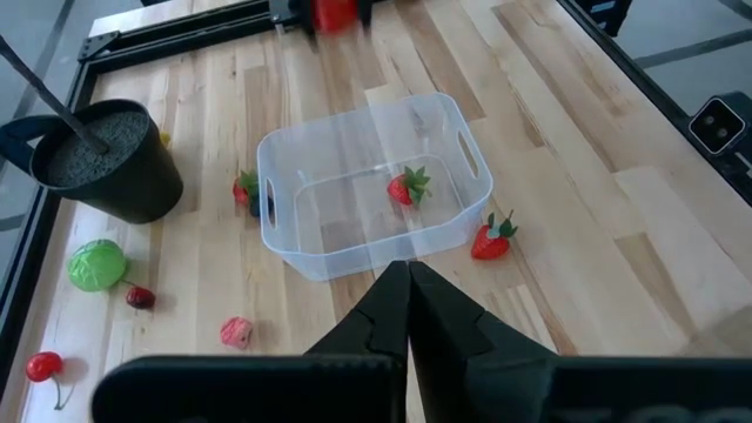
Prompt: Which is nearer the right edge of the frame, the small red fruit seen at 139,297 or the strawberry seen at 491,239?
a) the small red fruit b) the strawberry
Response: b)

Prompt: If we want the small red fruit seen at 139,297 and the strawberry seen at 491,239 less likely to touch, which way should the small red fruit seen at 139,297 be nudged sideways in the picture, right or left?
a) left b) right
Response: a)

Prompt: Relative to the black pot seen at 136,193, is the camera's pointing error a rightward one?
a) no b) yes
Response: b)

